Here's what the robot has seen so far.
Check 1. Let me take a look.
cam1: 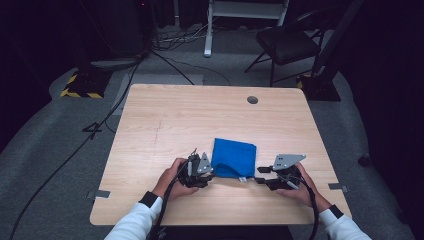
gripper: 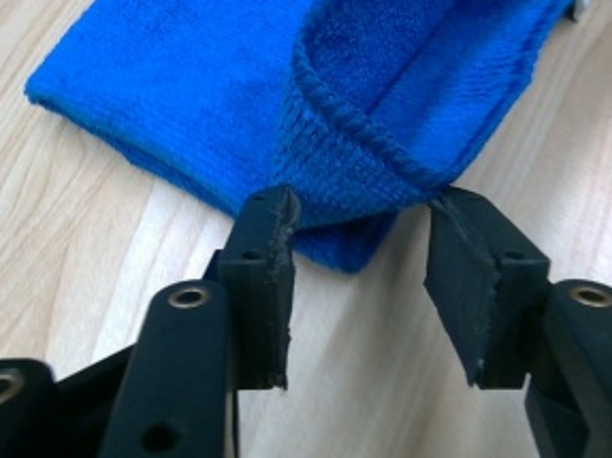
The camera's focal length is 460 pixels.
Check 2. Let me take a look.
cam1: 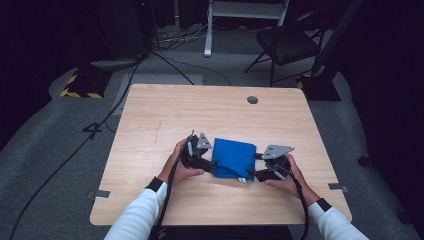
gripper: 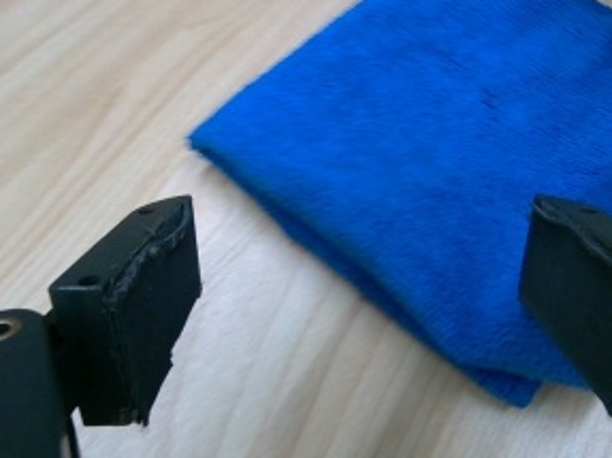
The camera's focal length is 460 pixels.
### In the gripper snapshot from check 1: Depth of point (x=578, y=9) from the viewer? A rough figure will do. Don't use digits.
fourteen centimetres

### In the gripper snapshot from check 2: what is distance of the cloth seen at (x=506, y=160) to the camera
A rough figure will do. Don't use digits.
fifteen centimetres

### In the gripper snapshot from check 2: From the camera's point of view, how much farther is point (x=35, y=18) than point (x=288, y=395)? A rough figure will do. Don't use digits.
ten centimetres

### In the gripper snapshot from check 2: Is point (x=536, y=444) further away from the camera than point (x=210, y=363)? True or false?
false

